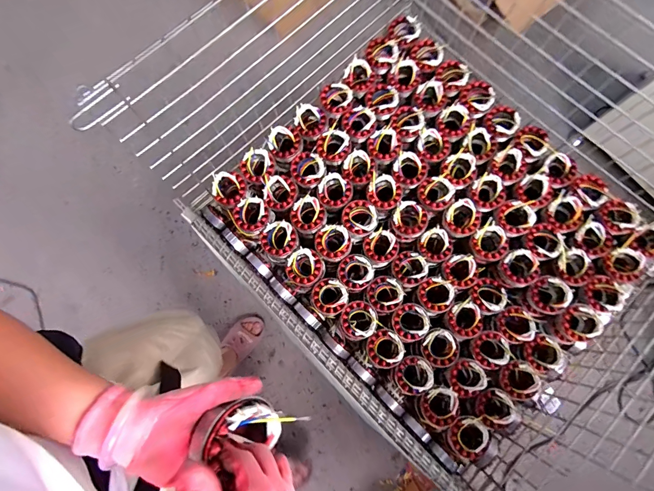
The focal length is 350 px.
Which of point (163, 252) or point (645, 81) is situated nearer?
point (645, 81)

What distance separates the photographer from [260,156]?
88.1 cm

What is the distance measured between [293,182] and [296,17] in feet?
1.138

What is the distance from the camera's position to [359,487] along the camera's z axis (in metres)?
1.132

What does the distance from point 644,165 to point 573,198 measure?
0.142m

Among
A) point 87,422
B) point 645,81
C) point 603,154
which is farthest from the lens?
point 603,154

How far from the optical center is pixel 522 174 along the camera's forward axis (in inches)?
34.32

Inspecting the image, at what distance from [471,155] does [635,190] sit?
0.392 metres

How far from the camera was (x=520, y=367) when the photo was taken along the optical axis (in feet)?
2.658

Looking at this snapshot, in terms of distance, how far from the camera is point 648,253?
82.9 cm

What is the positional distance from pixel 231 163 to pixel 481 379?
79.0 cm

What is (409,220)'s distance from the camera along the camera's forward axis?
3.053 feet

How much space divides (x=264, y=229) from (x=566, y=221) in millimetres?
747

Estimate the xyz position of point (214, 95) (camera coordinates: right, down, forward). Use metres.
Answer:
(-0.213, -0.283, 0.654)

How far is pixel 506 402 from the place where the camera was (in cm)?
79.0

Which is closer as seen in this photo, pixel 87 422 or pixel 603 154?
pixel 87 422

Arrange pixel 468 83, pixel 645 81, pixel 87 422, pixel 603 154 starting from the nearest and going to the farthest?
pixel 87 422 < pixel 645 81 < pixel 603 154 < pixel 468 83

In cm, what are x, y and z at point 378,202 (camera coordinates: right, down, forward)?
(12.7, -10.6, 85.5)

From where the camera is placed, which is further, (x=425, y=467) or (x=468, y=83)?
(x=468, y=83)

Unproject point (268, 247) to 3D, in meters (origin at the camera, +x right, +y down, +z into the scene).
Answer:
(-0.140, 0.005, 0.824)

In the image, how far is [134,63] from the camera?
49.5 centimetres

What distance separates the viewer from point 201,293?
126.3 centimetres

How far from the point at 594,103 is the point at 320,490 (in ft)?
4.297
